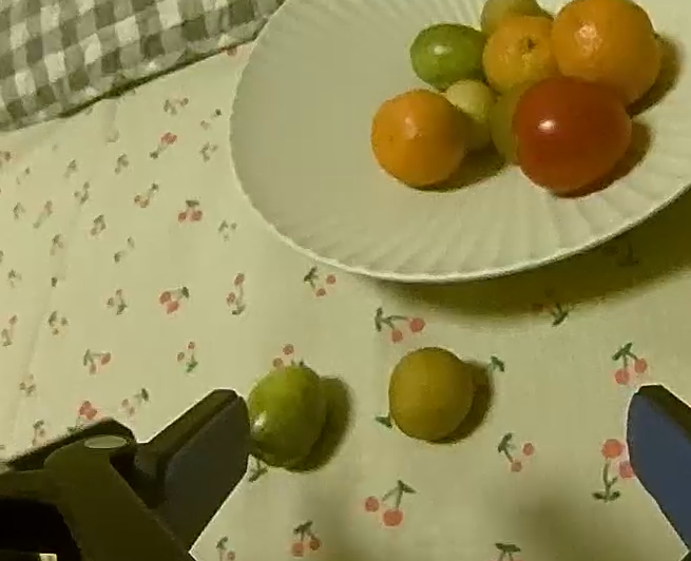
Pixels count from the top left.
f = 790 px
Prompt: distance from camera to the green fruit at column 287, row 413? In metres, please.
Response: About 0.258 m from the camera.

Prompt: Find the depth of the white ribbed plate at column 356, row 223. In metres, please.
Response: Around 0.273 m.

Prompt: Find the distance between the red fruit at column 570, row 134 and the camera. In metres, please.
Response: 0.232 m.

Prompt: What's the distance from my viewpoint to the yellow-brown fruit at column 429, row 393? In metres, please.
Response: Around 0.239 m.

Prompt: In this picture, how far from the camera is point column 319, row 147? In metres, please.
Response: Approximately 0.310 m.

Prompt: How far is the yellow-brown fruit at column 429, row 393 from the red fruit at column 570, row 134? In metres, please.
Response: It comes to 0.090 m.

Prompt: How far would I have to move to get from point column 319, row 147 to the green fruit at column 287, row 413 in a straight line? In metres, please.
Response: My estimate is 0.110 m.

